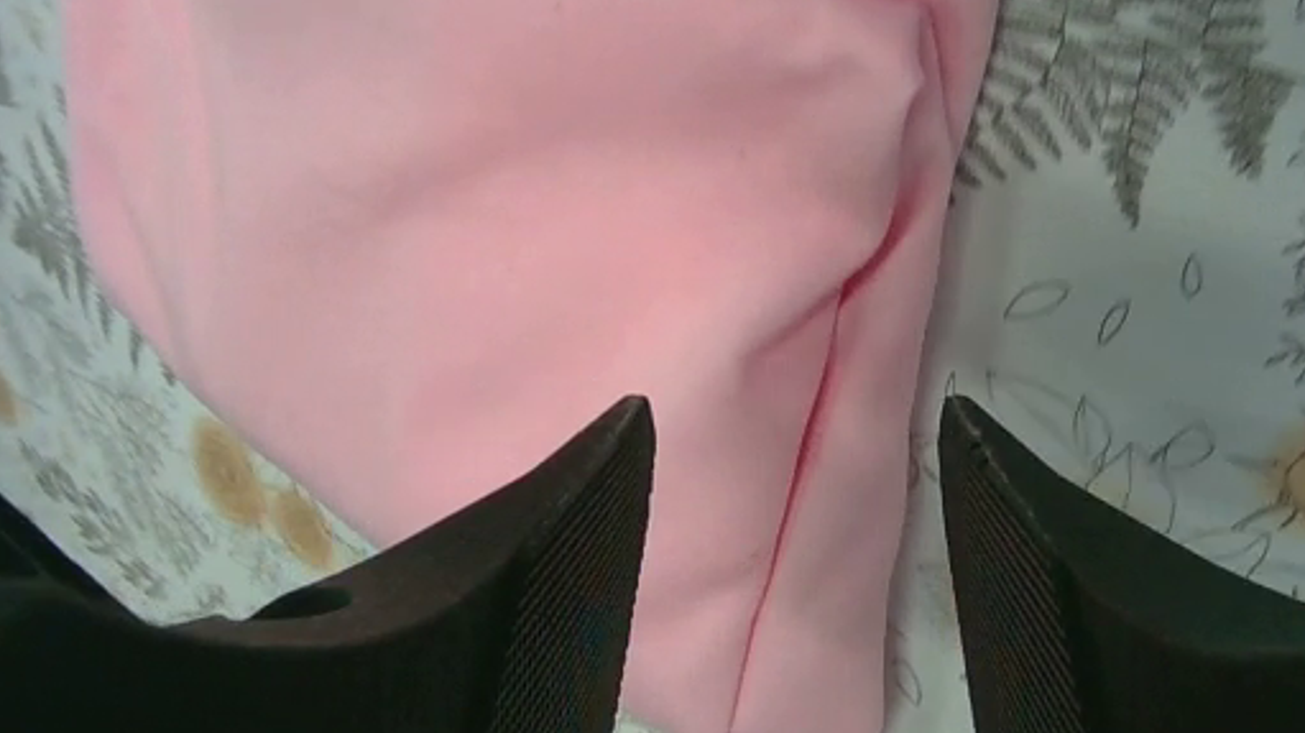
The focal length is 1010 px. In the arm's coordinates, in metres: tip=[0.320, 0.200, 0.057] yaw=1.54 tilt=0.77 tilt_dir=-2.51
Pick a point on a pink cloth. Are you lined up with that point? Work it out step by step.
Pink cloth: pixel (471, 151)
Where the gripper would land if lowered vertically: (893, 352)
Error right in the picture: about -0.089 m
Error up in the picture: about 0.030 m
Picture right, in the arm's axes = (cos(yaw), sin(yaw)) = (cos(1.54), sin(1.54)) = (0.031, 1.000)
Picture up, in the arm's axes = (-sin(yaw), cos(yaw)) = (-1.000, 0.031)
Move = error right * picture right + error up * picture up = -0.089 * (0.031, 1.000) + 0.030 * (-1.000, 0.031) = (-0.033, -0.088) m
New position = tip + move = (0.320, 0.200) + (-0.033, -0.088) = (0.287, 0.112) m
Distance to move = sqrt((-0.033)^2 + (-0.088)^2) = 0.094 m
Lined up (within 0.02 m)? 0.094 >= 0.02, so no
